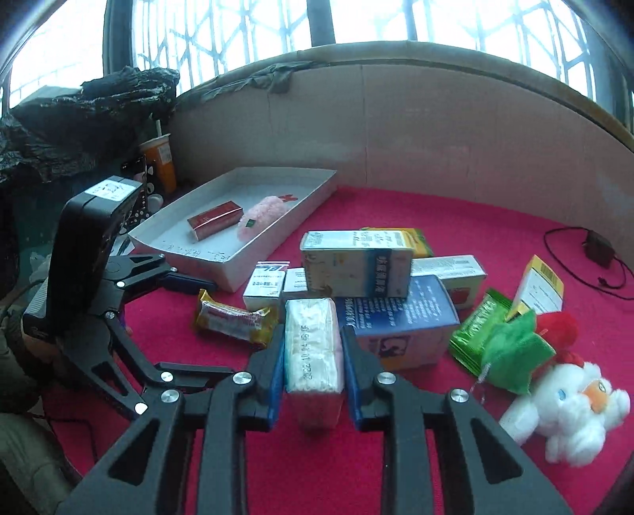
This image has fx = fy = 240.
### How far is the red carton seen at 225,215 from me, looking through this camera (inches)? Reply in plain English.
The red carton seen at 225,215 appears at a camera distance of 13.9 inches.

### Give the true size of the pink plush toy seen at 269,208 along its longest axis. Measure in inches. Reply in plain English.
Measured end to end, the pink plush toy seen at 269,208 is approximately 2.8 inches.

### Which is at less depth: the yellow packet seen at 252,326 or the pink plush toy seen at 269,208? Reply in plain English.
Out of the yellow packet seen at 252,326 and the pink plush toy seen at 269,208, closest to the camera is the yellow packet.

